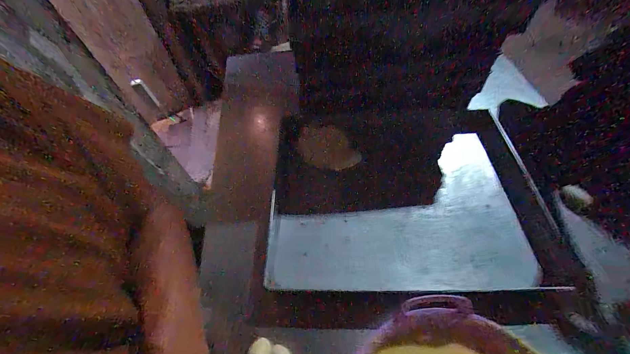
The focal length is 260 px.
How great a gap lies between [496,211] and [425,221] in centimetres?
15.4

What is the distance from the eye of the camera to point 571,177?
0.55 meters

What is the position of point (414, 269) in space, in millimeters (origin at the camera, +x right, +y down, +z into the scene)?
(186, 172, 494)

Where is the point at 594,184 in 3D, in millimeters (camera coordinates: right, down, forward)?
(557, 15, 527)

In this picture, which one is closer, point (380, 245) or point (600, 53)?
point (380, 245)

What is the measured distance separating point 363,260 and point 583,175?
481 millimetres

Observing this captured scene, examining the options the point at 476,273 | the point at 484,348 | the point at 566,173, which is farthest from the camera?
the point at 566,173

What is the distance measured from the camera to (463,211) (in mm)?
551

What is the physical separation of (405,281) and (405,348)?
144mm

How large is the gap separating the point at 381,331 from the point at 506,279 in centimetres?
27.7

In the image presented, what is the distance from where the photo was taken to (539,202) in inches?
23.03

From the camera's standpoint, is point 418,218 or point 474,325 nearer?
point 474,325

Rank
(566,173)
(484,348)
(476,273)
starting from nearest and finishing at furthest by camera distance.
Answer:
(484,348), (476,273), (566,173)

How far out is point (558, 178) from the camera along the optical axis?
0.56 metres

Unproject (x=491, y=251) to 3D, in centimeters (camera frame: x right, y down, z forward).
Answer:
(33.8, 14.3, 50.5)

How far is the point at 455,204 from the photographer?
558 millimetres

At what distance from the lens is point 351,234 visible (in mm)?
529

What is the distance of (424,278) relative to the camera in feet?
1.59

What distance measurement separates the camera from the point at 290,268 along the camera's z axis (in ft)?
1.65

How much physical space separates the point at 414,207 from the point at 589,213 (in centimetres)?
34.5

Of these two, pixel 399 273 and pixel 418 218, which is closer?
pixel 399 273

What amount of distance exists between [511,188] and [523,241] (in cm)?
15.2

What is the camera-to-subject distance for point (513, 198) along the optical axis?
61.4 centimetres
